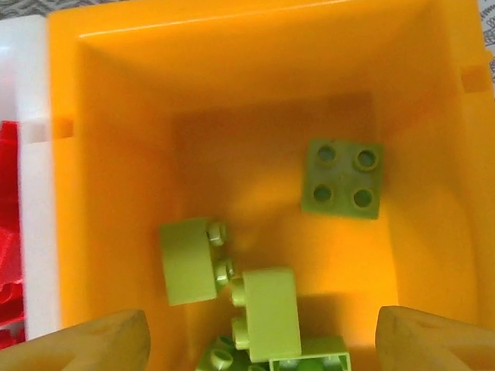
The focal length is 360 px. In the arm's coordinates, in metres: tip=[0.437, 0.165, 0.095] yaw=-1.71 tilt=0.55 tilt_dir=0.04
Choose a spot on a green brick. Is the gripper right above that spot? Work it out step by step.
Green brick: at (196, 268)
Where the gripper would land: (274, 293)
Offset right in the image ≈ -0.030 m
Offset up in the image ≈ 0.009 m
Image right, in the arm's axes = (cos(yaw), sin(yaw)) = (cos(-1.71), sin(-1.71)) = (-0.139, -0.990)
Image up, in the arm's axes = (-sin(yaw), cos(yaw)) = (0.990, -0.139)
Move = offset right * image right + offset up * image up = -0.030 * (-0.139, -0.990) + 0.009 * (0.990, -0.139) = (0.013, 0.028) m
Target = tip + move = (0.437, 0.165) + (0.013, 0.028) = (0.450, 0.193) m
Distance to move = sqrt(0.013^2 + 0.028^2) = 0.031 m
Lined up (within 0.02 m)? 0.031 >= 0.02, so no
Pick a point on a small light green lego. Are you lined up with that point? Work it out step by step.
Small light green lego: at (345, 169)
Where the gripper would land: (274, 293)
Offset right in the image ≈ 0.030 m
Offset up in the image ≈ 0.048 m
Image right, in the arm's axes = (cos(yaw), sin(yaw)) = (cos(-1.71), sin(-1.71)) = (-0.139, -0.990)
Image up, in the arm's axes = (-sin(yaw), cos(yaw)) = (0.990, -0.139)
Move = offset right * image right + offset up * image up = 0.030 * (-0.139, -0.990) + 0.048 * (0.990, -0.139) = (0.043, -0.036) m
Target = tip + move = (0.437, 0.165) + (0.043, -0.036) = (0.480, 0.129) m
Distance to move = sqrt(0.043^2 + (-0.036)^2) = 0.056 m
Lined up (within 0.02 m)? 0.056 >= 0.02, so no
